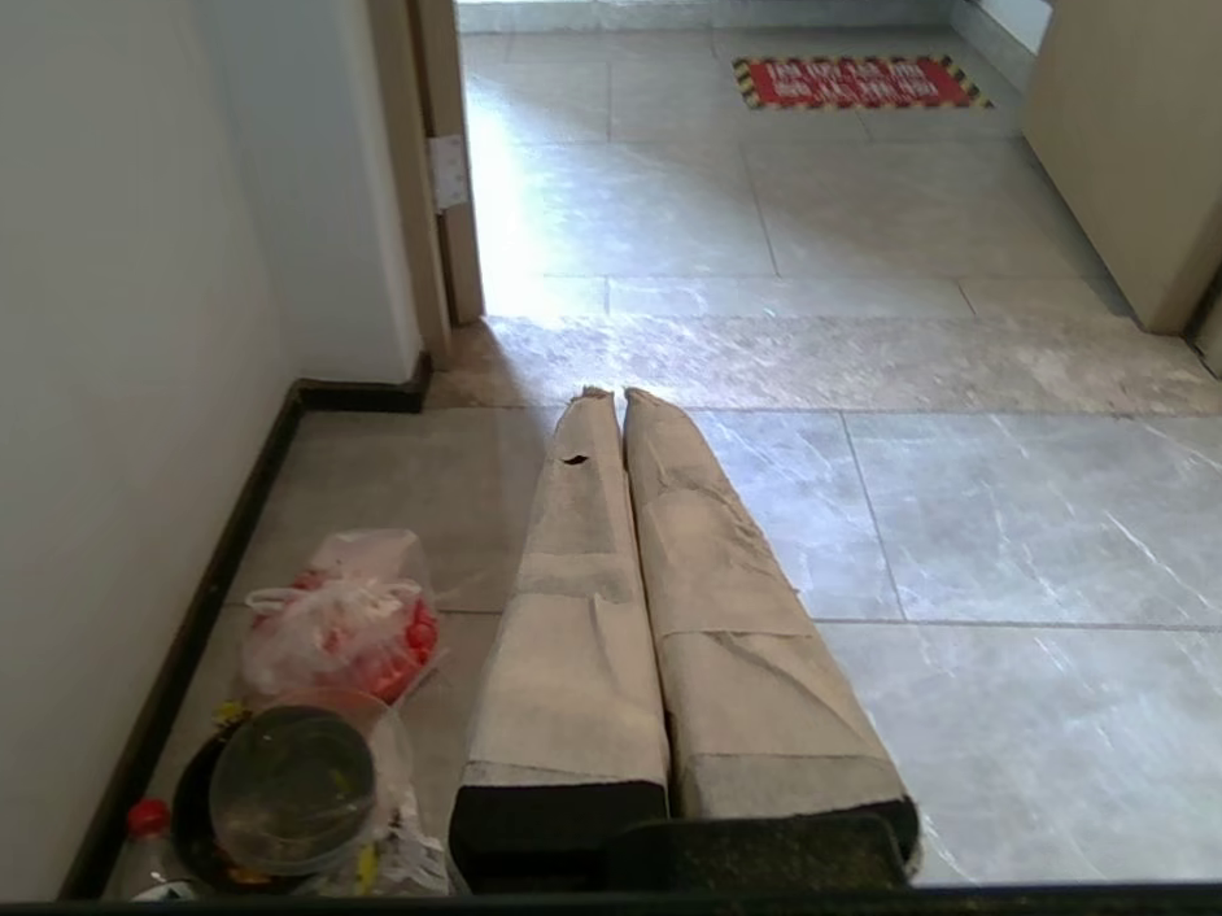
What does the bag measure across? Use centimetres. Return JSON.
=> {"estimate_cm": 18}
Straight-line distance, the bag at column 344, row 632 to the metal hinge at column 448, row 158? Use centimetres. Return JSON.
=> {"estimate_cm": 69}
